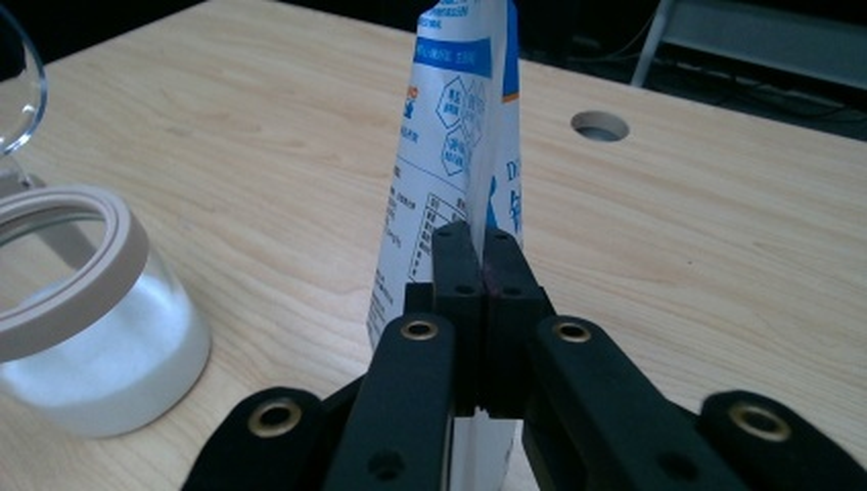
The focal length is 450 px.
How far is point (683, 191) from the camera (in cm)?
32.5
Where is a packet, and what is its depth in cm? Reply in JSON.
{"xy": [457, 181], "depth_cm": 12.8}
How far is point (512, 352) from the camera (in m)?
0.08
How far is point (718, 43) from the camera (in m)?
1.30
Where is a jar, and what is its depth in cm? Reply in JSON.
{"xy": [107, 336], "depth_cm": 17.2}
